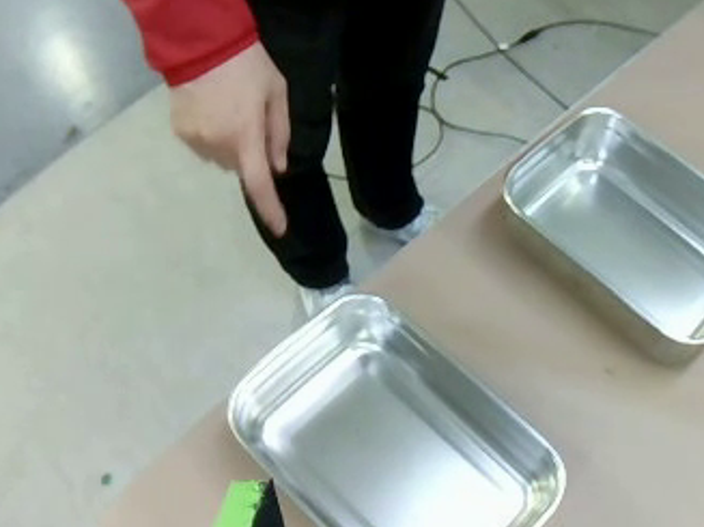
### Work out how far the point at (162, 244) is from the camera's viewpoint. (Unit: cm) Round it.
166 cm

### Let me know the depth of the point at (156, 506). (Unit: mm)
482 mm

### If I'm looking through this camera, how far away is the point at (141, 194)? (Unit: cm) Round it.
173 cm

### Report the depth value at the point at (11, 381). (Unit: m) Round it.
1.52 m

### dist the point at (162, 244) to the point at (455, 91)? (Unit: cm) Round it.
76 cm

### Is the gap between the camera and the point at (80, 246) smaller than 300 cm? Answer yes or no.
yes

